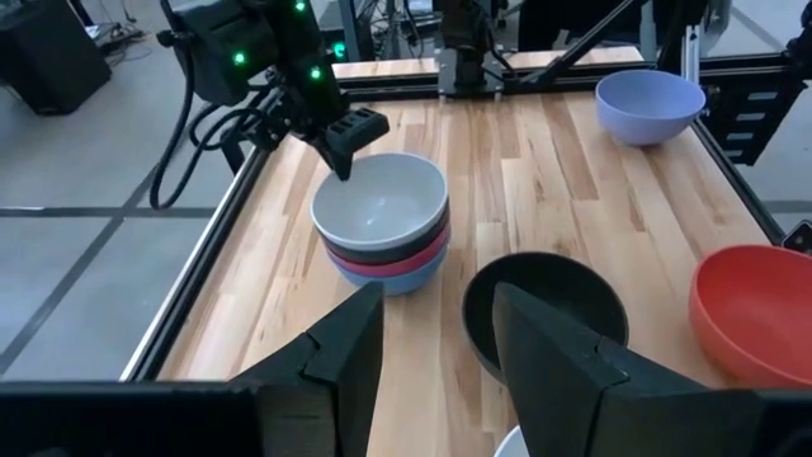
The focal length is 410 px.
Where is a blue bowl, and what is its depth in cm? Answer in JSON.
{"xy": [650, 100], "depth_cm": 67.4}
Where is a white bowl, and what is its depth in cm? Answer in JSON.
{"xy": [373, 211], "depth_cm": 49.7}
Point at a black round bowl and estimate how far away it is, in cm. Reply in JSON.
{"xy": [548, 274], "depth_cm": 44.7}
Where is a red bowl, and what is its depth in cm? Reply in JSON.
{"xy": [751, 287], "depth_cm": 42.3}
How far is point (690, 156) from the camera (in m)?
0.633
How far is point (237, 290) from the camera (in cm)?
53.8
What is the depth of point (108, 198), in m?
2.230
